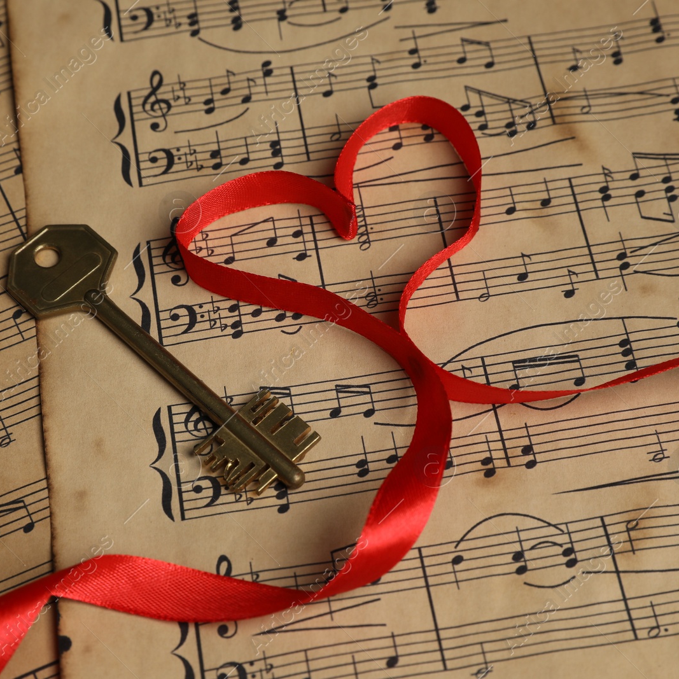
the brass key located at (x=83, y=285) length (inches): 3.5
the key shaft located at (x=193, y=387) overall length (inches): 2.8
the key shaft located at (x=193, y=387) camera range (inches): 9.5
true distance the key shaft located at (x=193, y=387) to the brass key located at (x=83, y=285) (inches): 1.6
